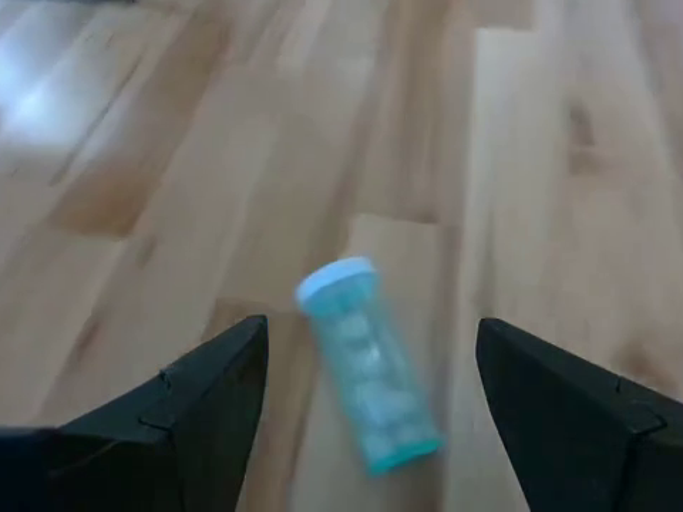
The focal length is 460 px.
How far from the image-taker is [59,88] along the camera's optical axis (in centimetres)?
23.7

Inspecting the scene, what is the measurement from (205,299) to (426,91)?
14.9cm

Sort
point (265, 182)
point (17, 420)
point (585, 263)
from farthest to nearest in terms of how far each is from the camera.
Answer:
1. point (265, 182)
2. point (585, 263)
3. point (17, 420)

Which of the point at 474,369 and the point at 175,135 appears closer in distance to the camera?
the point at 474,369

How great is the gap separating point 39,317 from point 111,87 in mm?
131

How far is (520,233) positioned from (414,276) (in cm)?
4.8

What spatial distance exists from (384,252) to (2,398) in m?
0.141

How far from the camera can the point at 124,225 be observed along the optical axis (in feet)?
0.620

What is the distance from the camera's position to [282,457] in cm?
14.0

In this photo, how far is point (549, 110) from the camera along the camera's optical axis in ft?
0.735

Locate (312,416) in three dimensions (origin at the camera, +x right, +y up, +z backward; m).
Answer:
(-0.009, -0.051, -0.147)

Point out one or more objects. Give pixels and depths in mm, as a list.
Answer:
- green bottle [367, 366]: 144 mm

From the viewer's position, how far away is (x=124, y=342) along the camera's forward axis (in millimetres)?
161

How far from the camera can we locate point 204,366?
76 mm

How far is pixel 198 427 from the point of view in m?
0.062

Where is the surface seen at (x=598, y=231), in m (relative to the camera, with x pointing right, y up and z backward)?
(0.103, 0.010, -0.185)

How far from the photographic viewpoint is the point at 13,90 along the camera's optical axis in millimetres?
237

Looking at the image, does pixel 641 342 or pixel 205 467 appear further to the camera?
pixel 641 342
